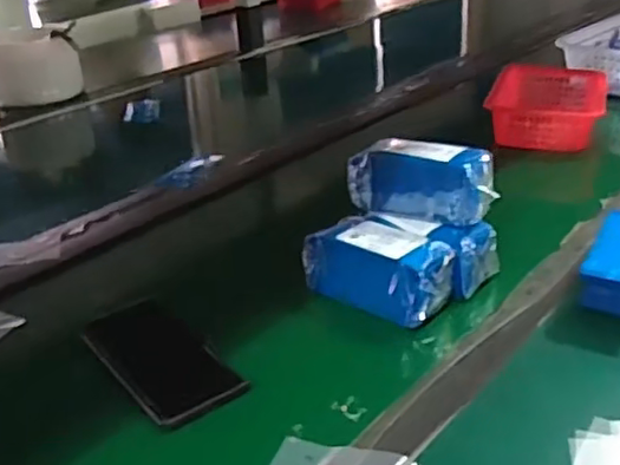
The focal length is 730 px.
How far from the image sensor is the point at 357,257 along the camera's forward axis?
66.0cm

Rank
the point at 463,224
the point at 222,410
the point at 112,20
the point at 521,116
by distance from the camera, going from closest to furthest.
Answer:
the point at 222,410, the point at 463,224, the point at 521,116, the point at 112,20

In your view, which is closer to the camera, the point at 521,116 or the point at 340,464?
the point at 340,464

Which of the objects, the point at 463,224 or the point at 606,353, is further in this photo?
the point at 463,224

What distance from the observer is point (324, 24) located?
6.233ft

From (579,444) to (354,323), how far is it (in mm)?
222

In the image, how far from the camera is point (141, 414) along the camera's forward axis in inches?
21.77

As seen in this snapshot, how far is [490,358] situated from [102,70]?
1.506 m

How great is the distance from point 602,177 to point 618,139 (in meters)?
0.132

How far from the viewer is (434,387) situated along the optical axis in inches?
22.08

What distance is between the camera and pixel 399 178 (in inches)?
26.76

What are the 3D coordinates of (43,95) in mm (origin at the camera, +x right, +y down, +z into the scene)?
(-455, -235, 1271)

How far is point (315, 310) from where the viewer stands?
2.231 ft

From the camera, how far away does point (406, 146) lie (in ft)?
2.236

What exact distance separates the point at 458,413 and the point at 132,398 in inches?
9.66

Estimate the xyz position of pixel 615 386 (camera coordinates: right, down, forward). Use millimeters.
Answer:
(236, 119, 559)

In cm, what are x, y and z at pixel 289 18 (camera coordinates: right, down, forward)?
(-5.1, -54.9, 188.4)

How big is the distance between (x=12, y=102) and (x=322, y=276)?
2.677 ft

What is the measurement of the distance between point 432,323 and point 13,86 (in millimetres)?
920

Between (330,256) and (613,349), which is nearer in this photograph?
(613,349)

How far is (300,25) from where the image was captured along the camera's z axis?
1885 millimetres

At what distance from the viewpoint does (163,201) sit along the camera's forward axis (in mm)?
881

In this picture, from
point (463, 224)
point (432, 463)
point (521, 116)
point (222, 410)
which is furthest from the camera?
point (521, 116)
